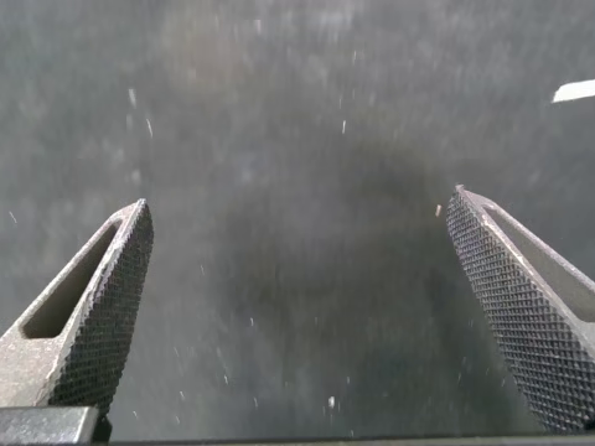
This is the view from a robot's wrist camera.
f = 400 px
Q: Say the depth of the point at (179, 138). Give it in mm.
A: 239 mm
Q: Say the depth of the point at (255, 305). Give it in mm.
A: 200 mm
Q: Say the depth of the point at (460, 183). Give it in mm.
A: 229 mm
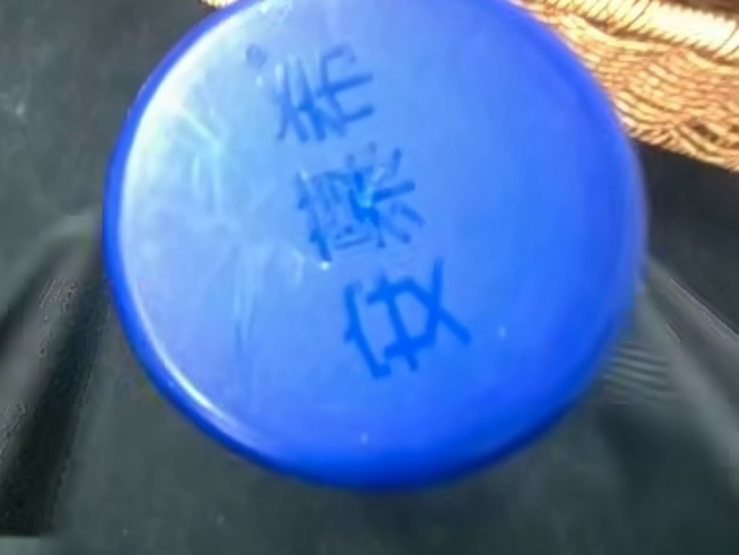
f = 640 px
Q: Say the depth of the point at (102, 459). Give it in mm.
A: 215 mm
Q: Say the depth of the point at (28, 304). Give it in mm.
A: 96 mm
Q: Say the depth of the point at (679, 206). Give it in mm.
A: 237 mm
